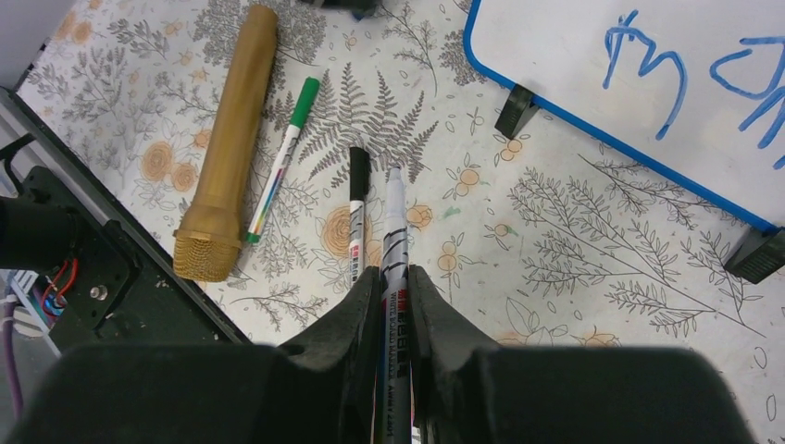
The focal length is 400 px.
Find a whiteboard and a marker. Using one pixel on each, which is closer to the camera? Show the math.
Whiteboard: at (655, 71), depth ≈ 19.7 cm
Marker: at (309, 92), depth ≈ 32.5 cm
Depths: 19.7 < 32.5
Closer to the camera: whiteboard
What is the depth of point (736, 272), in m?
0.208
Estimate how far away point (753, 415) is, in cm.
20.6
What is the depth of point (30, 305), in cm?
39.7
